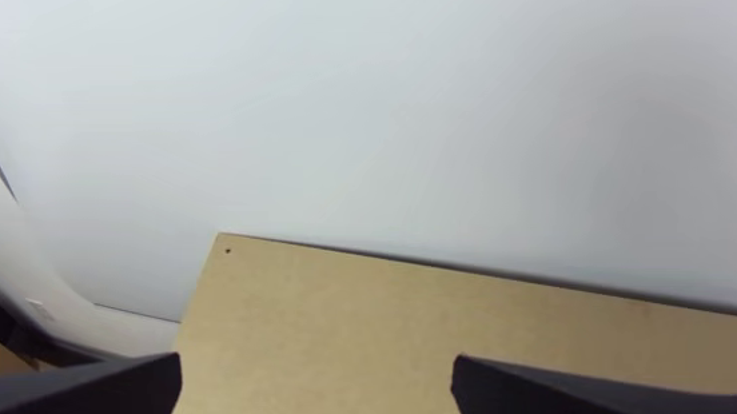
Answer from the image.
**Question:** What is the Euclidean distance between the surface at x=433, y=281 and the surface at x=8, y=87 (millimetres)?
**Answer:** 601 mm

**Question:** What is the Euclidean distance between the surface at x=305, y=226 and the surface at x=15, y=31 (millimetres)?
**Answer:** 435 mm

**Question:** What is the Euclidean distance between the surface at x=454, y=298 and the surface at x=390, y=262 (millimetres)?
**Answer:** 93 mm

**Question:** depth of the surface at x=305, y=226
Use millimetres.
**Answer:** 580 mm

